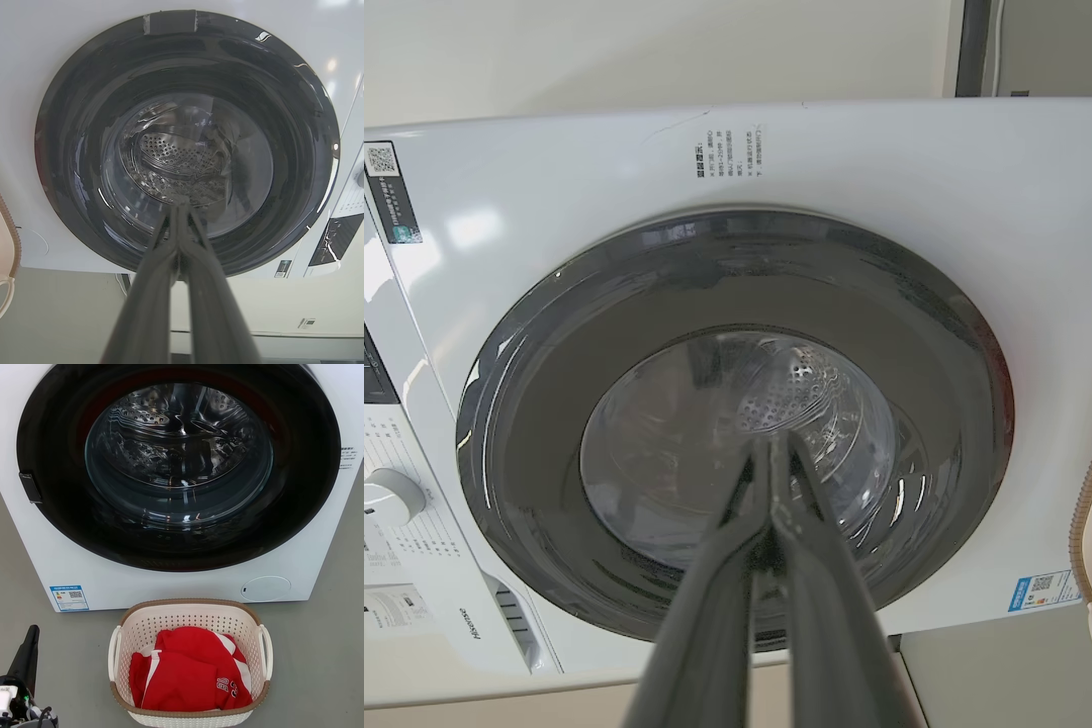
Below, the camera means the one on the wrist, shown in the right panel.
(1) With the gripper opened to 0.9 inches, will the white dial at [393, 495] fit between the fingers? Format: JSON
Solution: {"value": false}
